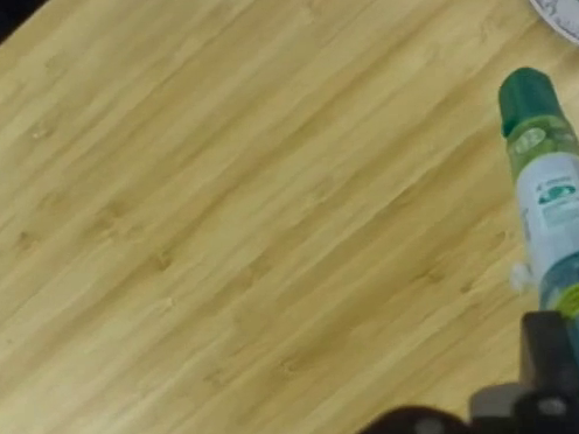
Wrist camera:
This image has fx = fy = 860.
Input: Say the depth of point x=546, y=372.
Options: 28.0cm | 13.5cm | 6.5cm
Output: 13.5cm
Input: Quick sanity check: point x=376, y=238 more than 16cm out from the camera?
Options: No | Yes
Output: Yes
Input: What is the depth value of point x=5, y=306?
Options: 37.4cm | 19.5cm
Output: 37.4cm
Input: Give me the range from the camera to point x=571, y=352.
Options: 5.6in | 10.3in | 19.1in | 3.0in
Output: 5.6in
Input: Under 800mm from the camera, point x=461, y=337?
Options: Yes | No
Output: Yes
